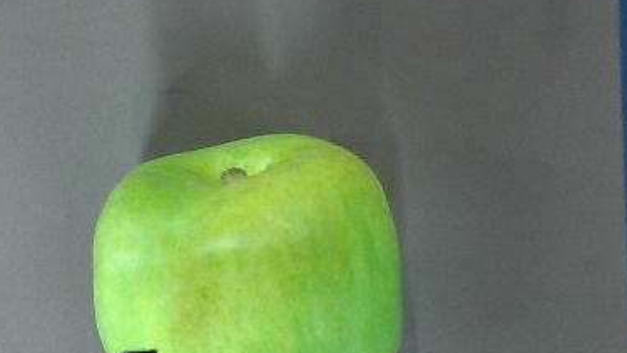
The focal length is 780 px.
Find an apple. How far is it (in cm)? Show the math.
Pixel: (218, 291)
Edge pixels: (97, 326), (401, 265)
Apparent span = sqrt((401 - 97)**2 + (326 - 265)**2) = 310 px
Actual span ~ 8.1 cm
Depth = focal length * actual span / apparent span = 780 * 8.1 / 310 = 20.4 cm
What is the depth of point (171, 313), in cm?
18.9
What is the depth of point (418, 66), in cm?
23.5
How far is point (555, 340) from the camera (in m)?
0.249
